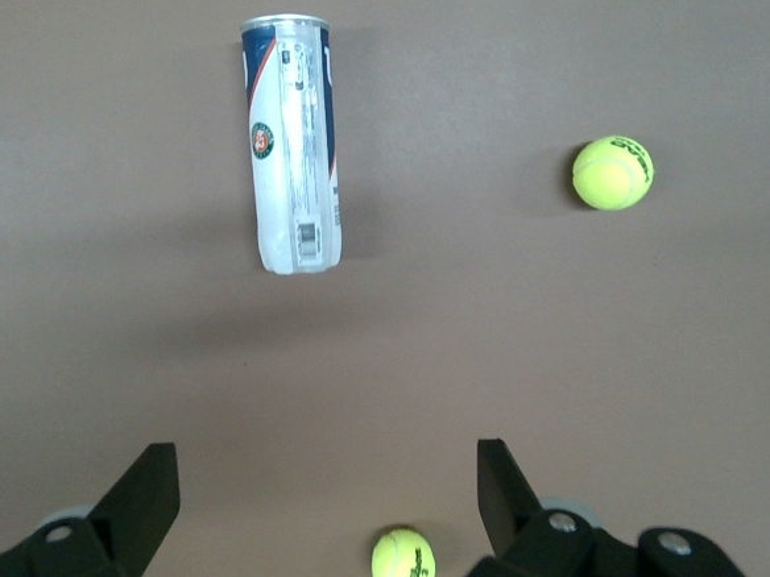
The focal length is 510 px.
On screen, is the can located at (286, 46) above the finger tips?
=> yes
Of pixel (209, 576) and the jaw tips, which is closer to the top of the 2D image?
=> the jaw tips
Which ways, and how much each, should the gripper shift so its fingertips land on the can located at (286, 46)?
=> 4.6 centimetres left, then 20.3 centimetres up, then 26.6 centimetres forward
